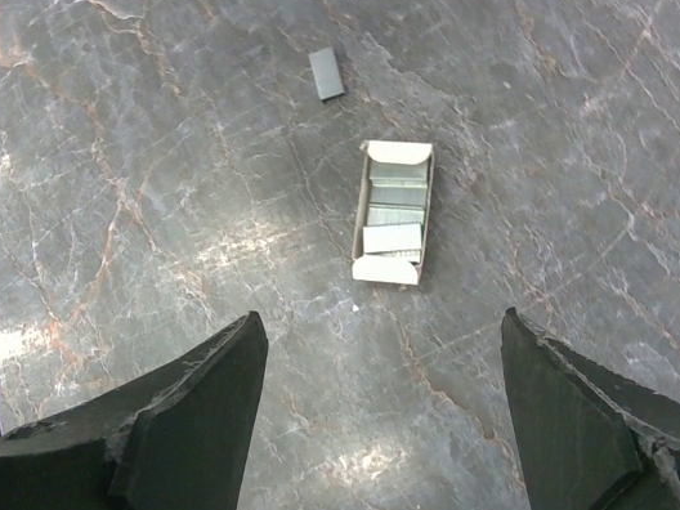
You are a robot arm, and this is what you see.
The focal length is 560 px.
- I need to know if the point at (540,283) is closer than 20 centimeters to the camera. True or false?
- false
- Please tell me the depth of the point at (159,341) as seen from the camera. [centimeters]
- approximately 28.2 centimeters
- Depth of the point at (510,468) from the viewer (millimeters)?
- approximately 232 millimeters
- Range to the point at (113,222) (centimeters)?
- approximately 30.0 centimeters
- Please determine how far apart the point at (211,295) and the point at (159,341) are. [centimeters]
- approximately 3.5 centimeters
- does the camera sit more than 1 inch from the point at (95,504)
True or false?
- true
